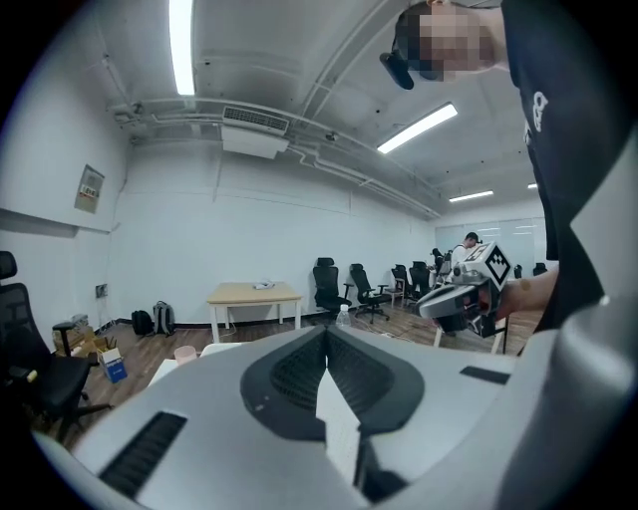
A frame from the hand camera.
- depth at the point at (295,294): 1.7 m
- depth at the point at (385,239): 3.7 m
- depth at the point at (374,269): 3.5 m
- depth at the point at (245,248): 2.2 m
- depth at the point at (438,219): 4.6 m
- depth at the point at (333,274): 2.8 m
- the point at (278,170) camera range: 2.5 m
